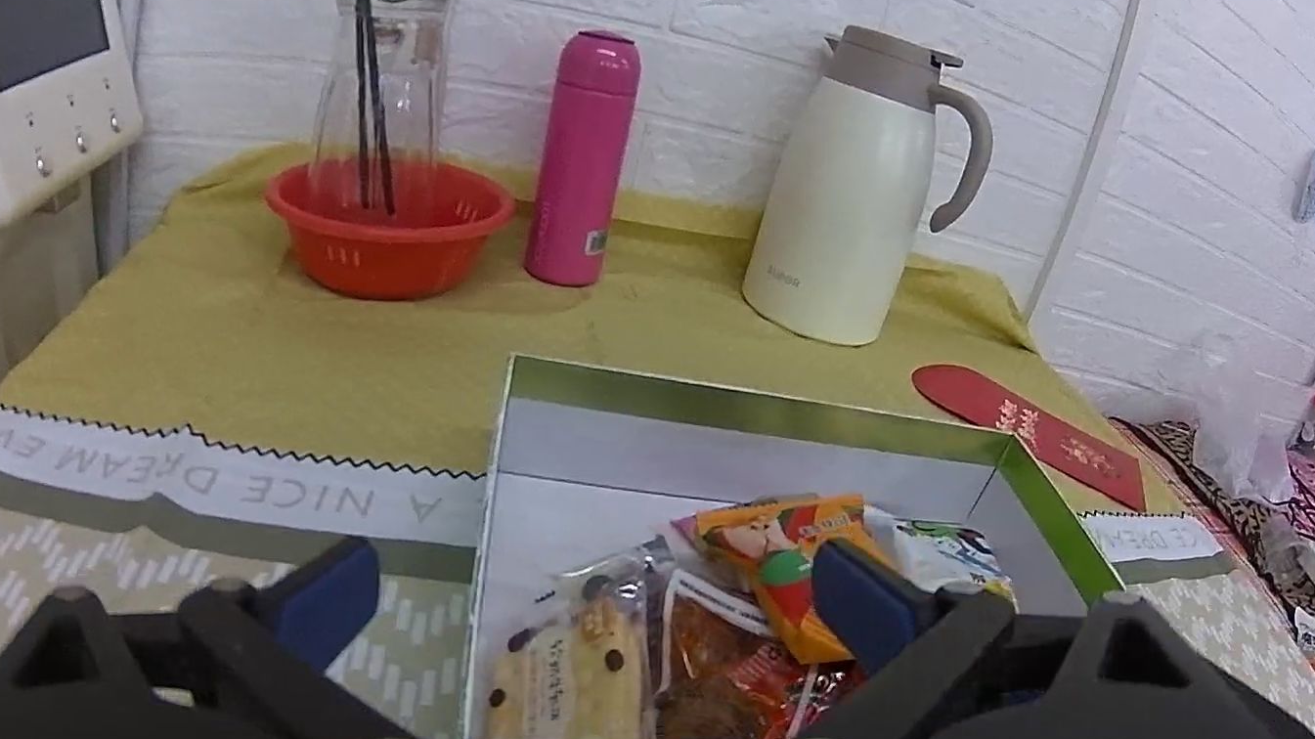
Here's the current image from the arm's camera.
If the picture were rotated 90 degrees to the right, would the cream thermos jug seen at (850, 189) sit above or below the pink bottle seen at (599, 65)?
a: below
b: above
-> a
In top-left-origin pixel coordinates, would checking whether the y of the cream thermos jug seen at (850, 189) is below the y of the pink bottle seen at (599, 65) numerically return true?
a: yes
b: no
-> b
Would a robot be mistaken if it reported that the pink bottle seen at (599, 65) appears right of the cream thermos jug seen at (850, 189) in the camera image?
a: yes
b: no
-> a
